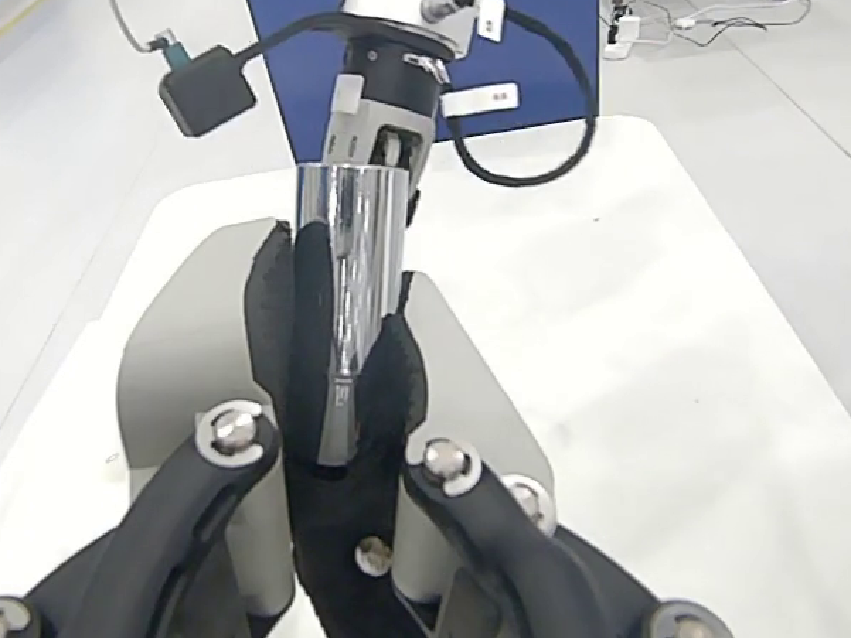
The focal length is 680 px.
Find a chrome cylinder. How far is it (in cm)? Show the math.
Position in the image: (351, 208)
Endpoints: (334, 464), (354, 164)
Size in pixels = √((354 - 334)² + (464 - 164)²) = 301 px
True size ≈ 5.0 cm
Depth = focal length × true size / size in pixels = 680 × 5.0 / 301 = 11.3 cm
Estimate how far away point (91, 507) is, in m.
0.45
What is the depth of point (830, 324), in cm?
124.4
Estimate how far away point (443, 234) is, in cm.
67.2
